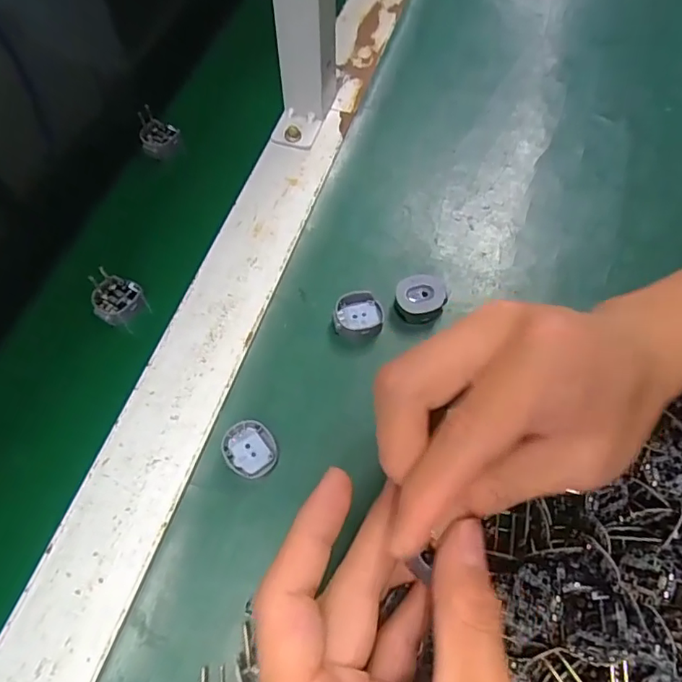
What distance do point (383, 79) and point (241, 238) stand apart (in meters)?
0.182

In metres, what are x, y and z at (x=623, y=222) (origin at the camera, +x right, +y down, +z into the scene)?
(0.181, -0.076, 0.348)

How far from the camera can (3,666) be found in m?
0.236

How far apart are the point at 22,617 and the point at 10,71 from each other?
0.856 m

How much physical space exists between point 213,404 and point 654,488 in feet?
0.718

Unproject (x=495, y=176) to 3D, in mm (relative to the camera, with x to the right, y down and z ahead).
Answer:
(105, -111, 368)

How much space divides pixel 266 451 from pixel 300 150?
0.215m

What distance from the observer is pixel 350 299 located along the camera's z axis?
0.313 metres

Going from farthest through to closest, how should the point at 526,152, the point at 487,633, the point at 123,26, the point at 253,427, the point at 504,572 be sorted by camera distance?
the point at 123,26 → the point at 526,152 → the point at 253,427 → the point at 504,572 → the point at 487,633

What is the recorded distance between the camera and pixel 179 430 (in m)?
0.286

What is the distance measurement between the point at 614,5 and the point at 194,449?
19.34 inches

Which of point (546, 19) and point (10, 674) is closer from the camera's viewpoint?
point (10, 674)

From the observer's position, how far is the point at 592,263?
333 millimetres

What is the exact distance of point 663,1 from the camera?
0.462m

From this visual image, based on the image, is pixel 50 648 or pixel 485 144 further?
pixel 485 144

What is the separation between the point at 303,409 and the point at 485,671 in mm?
165

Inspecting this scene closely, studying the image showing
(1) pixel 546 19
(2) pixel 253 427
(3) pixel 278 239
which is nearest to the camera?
(2) pixel 253 427

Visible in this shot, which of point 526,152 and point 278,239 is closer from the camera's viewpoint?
point 278,239

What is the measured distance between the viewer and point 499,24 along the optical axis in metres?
0.452

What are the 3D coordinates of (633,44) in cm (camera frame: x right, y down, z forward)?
(23.4, -23.7, 43.3)

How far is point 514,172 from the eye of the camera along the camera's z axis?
14.56 inches

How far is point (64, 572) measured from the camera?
25.3 cm

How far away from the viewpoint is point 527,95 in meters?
0.407
